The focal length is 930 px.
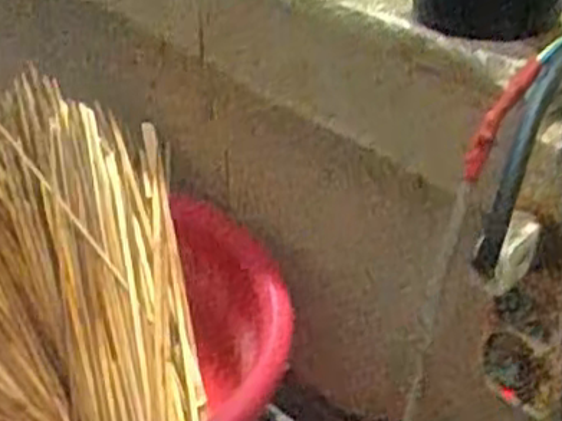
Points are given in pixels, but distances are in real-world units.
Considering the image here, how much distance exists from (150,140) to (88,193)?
0.274ft

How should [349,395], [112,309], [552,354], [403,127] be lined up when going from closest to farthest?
[552,354] → [403,127] → [112,309] → [349,395]

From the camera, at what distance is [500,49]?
1.652 feet

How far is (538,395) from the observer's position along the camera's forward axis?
0.55 meters

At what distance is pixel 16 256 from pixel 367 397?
12.31 inches

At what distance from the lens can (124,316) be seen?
0.71 meters

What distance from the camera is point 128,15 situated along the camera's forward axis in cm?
82.8

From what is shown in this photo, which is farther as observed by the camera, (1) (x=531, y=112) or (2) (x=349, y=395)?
(2) (x=349, y=395)

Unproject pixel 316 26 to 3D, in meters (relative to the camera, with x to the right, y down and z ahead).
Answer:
(0.024, -0.121, 0.616)

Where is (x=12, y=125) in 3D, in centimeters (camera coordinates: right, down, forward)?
(-23.1, -7.3, 79.7)

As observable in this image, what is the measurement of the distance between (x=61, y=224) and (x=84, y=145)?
0.12 m

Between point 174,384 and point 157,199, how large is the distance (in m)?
0.17

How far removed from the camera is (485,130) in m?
0.50

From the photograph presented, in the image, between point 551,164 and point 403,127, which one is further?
point 403,127

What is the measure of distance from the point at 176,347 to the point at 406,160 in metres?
0.23

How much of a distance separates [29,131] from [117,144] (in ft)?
0.26

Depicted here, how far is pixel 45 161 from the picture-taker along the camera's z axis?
2.430ft

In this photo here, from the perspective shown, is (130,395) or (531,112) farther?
(130,395)

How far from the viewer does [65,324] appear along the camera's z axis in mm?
715

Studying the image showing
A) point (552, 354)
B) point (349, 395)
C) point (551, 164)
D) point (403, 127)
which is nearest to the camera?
point (551, 164)

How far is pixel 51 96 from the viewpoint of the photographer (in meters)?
0.82

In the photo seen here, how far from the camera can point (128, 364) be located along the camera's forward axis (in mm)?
693

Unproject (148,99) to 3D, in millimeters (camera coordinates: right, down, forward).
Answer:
(-120, -100, 842)
